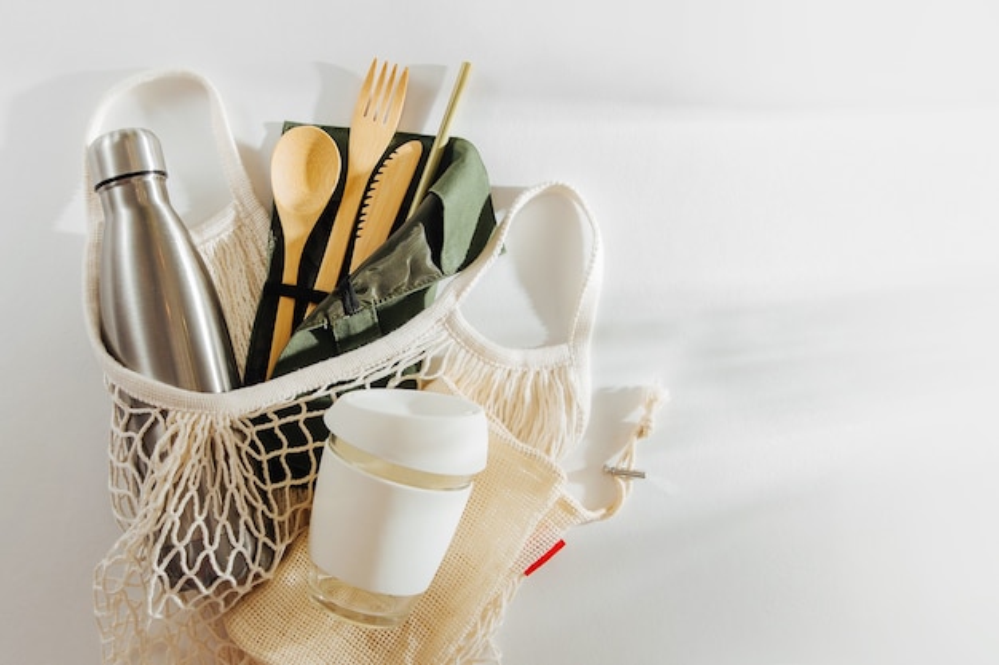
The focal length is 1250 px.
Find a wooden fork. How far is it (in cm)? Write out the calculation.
Location: (363, 160)
Endpoints: (323, 291), (393, 66)
Apparent size = sqrt((393 - 323)^2 + (291 - 66)^2) = 236 px
Physical size ≈ 13.8 cm
Depth = focal length * physical size / apparent size = 1250 * 13.8 / 236 = 73.1 cm
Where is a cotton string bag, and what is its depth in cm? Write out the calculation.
Location: (236, 424)
Endpoints: (102, 645), (529, 195)
Apparent size = sqrt((529 - 102)^2 + (645 - 195)^2) = 620 px
Physical size ≈ 33.6 cm
Depth = focal length * physical size / apparent size = 1250 * 33.6 / 620 = 67.7 cm
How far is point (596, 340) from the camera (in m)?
0.74
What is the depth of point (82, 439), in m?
0.73
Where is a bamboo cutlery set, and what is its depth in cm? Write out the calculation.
Location: (358, 198)
Endpoints: (265, 377), (463, 64)
Apparent size = sqrt((463 - 265)^2 + (377 - 64)^2) = 370 px
Physical size ≈ 21.5 cm
Depth = focal length * physical size / apparent size = 1250 * 21.5 / 370 = 72.6 cm
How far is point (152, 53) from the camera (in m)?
0.75
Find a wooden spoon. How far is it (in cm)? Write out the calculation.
Location: (299, 208)
Endpoints: (270, 373), (308, 125)
Apparent size = sqrt((308 - 270)^2 + (373 - 125)^2) = 251 px
Physical size ≈ 14.6 cm
Depth = focal length * physical size / apparent size = 1250 * 14.6 / 251 = 72.7 cm
